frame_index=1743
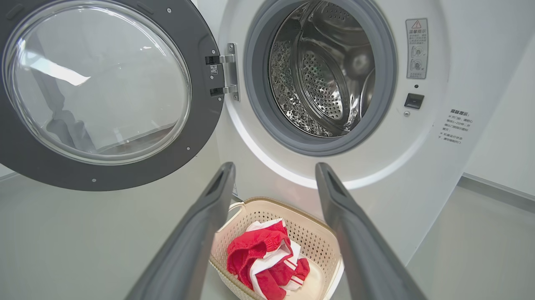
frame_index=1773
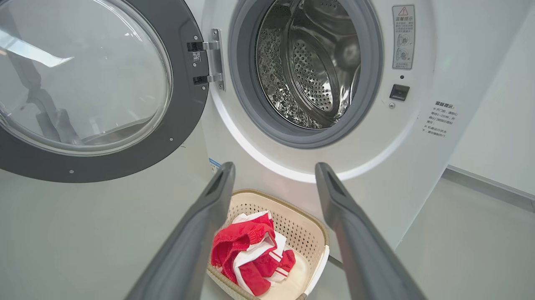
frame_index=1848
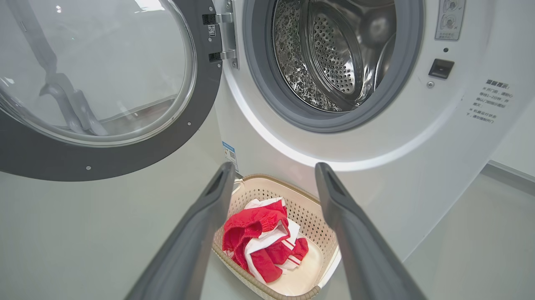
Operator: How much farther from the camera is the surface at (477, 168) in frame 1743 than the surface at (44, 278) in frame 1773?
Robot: 262 millimetres.
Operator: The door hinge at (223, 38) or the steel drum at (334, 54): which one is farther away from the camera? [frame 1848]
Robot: The steel drum.
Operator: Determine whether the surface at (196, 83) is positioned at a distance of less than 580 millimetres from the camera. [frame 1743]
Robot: Yes.
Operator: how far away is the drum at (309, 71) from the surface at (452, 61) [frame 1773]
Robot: 527 millimetres.
